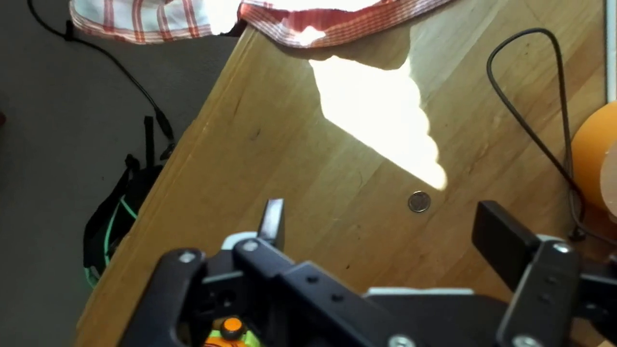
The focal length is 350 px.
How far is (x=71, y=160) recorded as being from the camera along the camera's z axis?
47.69 inches

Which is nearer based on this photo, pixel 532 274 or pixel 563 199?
pixel 532 274

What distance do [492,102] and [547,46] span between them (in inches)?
2.67

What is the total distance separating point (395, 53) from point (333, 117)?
8.5 centimetres

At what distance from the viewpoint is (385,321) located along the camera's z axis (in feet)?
0.244

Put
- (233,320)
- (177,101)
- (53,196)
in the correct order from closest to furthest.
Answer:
(233,320) < (177,101) < (53,196)

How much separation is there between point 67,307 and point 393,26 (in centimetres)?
164.2

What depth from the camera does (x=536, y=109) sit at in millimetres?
352

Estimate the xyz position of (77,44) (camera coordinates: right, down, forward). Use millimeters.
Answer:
(-719, -404, 1091)

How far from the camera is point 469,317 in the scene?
0.286 ft

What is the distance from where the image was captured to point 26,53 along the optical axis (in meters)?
1.103

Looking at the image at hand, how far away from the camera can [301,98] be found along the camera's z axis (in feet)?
1.174

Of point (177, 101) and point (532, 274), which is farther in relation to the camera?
point (177, 101)

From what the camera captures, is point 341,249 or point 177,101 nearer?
point 341,249

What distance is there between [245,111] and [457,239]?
10.77 inches

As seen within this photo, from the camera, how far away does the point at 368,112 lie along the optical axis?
1.181ft

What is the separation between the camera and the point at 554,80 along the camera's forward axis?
1.126 ft

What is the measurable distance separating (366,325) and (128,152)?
1.291m

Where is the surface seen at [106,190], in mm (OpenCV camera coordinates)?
(-717, 53, 1241)

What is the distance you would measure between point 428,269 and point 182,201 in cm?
29.3

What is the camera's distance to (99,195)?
1249mm

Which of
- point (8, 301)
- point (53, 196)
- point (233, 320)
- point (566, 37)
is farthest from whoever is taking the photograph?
point (8, 301)

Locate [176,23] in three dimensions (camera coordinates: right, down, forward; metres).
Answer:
(-0.138, -0.155, 0.362)
